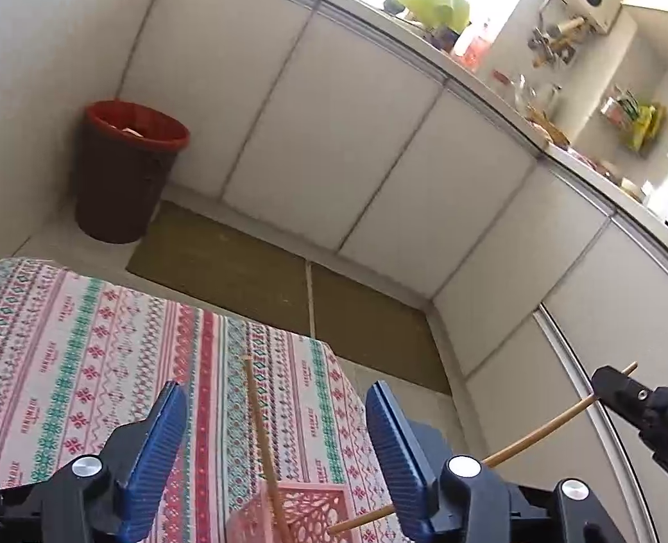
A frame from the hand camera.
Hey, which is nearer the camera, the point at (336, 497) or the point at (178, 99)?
the point at (336, 497)

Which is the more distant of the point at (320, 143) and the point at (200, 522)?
the point at (320, 143)

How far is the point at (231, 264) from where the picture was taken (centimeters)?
approx. 108.5 cm

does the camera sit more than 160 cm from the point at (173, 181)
no

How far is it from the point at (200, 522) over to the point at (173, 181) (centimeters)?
approx. 100.9 cm

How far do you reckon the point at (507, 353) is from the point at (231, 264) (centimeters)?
approx. 80.7 cm

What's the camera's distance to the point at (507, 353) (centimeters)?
approx. 99.2 cm

